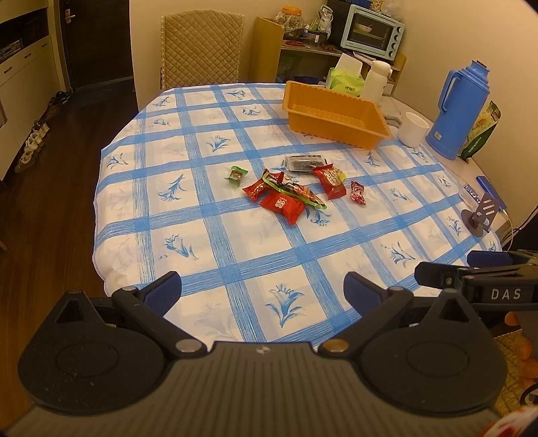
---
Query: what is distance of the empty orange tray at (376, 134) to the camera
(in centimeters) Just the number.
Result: 51.8
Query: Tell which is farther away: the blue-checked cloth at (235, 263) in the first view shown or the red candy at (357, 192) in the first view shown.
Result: red candy
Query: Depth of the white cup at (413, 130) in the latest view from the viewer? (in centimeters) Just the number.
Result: 59.6
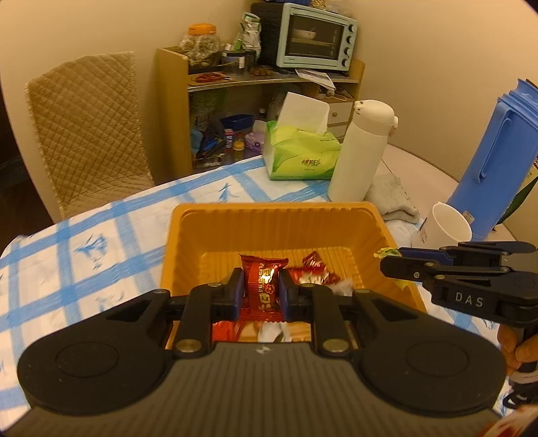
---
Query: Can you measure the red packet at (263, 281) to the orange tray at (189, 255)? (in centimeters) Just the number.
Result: 17.0
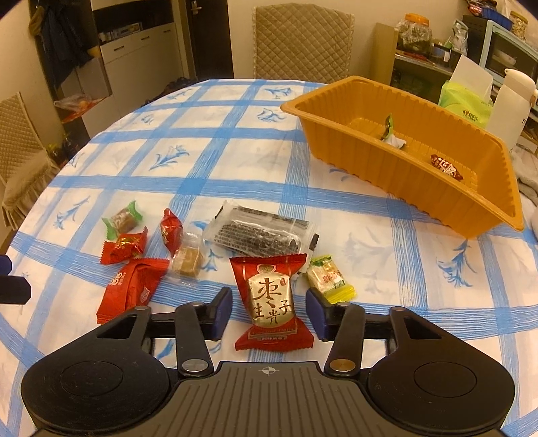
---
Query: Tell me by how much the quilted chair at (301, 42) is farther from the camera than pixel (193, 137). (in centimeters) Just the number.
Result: 51.0
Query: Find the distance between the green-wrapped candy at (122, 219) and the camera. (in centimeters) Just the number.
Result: 21.9
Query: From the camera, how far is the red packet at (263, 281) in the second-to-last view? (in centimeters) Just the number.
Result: 14.3
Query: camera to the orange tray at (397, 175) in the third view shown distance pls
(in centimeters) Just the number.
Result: 21.8
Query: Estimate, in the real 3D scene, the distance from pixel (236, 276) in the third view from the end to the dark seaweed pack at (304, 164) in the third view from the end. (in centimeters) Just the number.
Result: 25.6
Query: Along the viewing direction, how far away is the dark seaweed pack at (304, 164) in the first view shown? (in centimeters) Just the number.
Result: 47.2
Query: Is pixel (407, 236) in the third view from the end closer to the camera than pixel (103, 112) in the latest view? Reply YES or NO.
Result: YES
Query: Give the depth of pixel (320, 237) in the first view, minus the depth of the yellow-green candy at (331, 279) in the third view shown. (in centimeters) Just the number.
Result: 21.4
